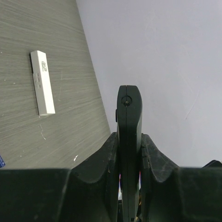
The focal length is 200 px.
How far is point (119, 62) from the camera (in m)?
0.81
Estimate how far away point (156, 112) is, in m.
0.81
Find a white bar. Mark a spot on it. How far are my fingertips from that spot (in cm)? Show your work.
Where the fingertips would meet: at (128, 135), depth ≈ 14.9 cm
White bar: at (42, 82), depth ≈ 46.1 cm
Forward = object depth − fingertip depth = 46.1 − 14.9 = 31.2 cm
Right of the fingertips ≈ -20.4 cm
Down from the fingertips ≈ -8.4 cm
Straight-line distance = √(forward² + right² + down²) = √(31.2² + (-20.4)² + (-8.4)²) = 38.2 cm
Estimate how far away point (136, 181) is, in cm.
12.2
